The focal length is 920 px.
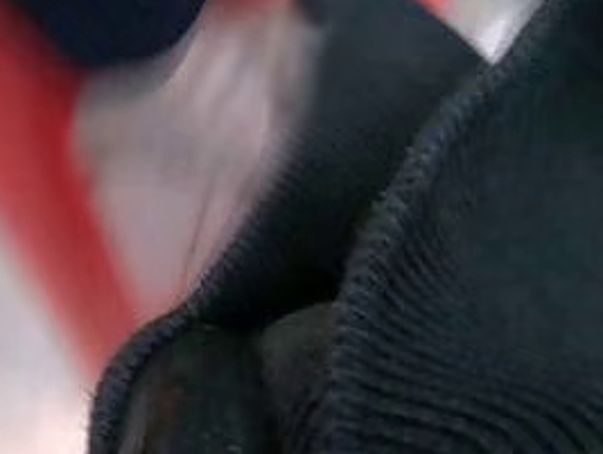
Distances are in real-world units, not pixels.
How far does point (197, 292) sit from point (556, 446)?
0.037 meters

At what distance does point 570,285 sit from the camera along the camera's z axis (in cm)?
8.6

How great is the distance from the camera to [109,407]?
0.088 meters

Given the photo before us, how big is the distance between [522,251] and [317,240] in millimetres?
19

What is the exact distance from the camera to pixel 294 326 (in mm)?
84

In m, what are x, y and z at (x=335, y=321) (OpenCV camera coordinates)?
(0.003, 0.008, 0.074)

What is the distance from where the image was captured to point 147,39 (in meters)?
0.333

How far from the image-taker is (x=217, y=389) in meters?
0.072

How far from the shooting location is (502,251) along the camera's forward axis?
0.277 feet

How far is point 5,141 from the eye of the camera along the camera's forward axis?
0.406 meters

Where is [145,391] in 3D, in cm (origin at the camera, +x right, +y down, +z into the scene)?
(-1.3, 1.4, 7.7)

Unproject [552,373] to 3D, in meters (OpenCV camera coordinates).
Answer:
(0.020, 0.012, 0.077)

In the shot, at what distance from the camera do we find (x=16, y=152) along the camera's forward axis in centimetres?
41.4

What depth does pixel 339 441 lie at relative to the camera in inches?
2.53
